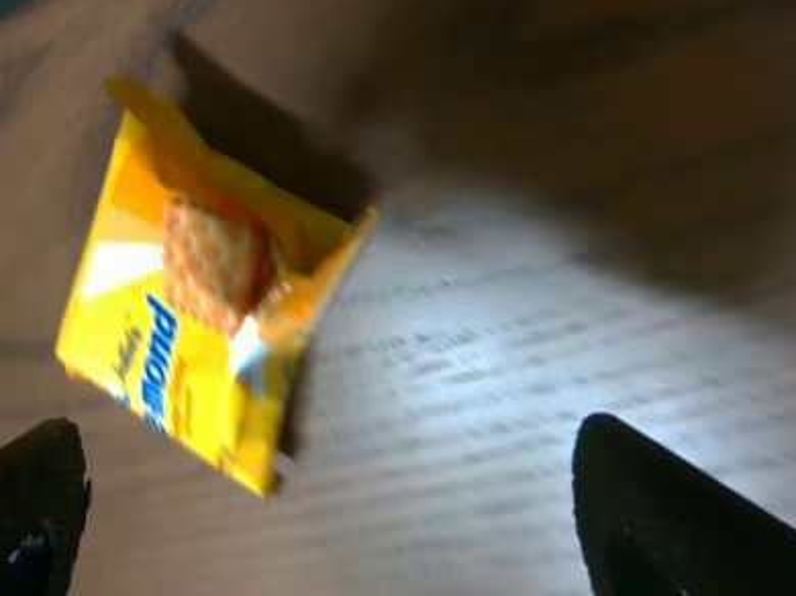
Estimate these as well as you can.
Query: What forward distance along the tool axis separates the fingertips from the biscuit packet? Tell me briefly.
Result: Approx. 3.3 centimeters.
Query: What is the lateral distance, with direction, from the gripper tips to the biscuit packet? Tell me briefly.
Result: It comes to 1.9 centimeters to the left.
